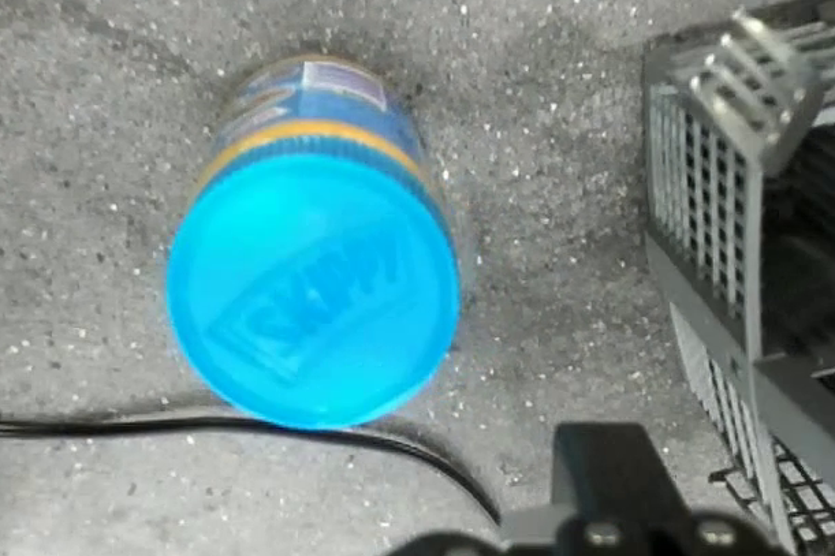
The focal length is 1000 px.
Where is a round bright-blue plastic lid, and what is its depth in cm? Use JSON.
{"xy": [313, 278], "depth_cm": 24.6}
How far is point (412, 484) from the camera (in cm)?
43.0
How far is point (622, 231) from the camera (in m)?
0.385
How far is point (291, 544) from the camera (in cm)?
43.9
